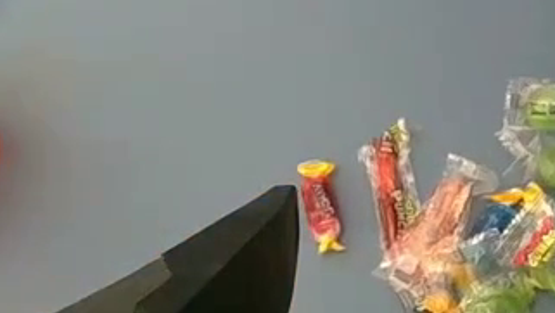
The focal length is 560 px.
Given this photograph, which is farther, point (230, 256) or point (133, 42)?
point (133, 42)

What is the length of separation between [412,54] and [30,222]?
0.840ft

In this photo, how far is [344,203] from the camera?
30.1 cm

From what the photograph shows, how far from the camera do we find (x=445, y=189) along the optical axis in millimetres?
274

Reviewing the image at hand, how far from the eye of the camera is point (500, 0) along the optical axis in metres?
0.323

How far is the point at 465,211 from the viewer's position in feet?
0.873

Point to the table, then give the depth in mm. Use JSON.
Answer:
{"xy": [173, 30], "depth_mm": 419}

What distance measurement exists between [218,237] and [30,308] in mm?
300

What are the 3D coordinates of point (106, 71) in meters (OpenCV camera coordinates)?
(-0.118, -0.061, 0.422)

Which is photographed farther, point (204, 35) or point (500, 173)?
point (204, 35)

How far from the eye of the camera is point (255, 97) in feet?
1.181

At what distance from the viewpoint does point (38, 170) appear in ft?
1.310

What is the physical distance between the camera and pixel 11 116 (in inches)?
17.18

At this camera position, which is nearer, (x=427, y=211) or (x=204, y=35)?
(x=427, y=211)

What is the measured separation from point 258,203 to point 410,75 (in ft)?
0.800

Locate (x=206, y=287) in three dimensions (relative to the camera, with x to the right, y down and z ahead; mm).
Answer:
(-8, 16, 71)

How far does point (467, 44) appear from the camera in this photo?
0.318 metres

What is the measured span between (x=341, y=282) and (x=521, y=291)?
0.087 m
